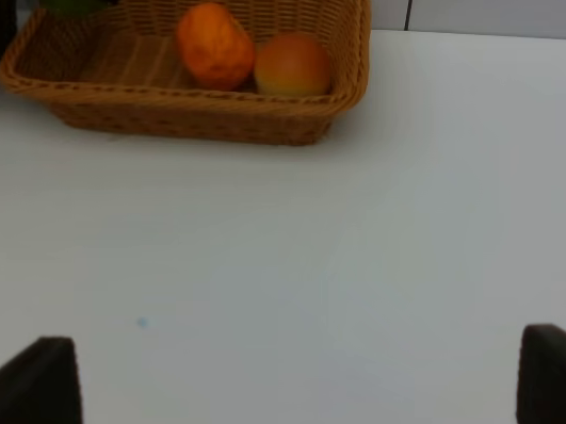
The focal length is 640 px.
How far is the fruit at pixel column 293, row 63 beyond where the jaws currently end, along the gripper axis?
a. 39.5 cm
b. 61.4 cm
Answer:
a. 39.5 cm
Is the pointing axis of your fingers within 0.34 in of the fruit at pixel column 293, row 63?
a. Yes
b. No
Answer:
b. No
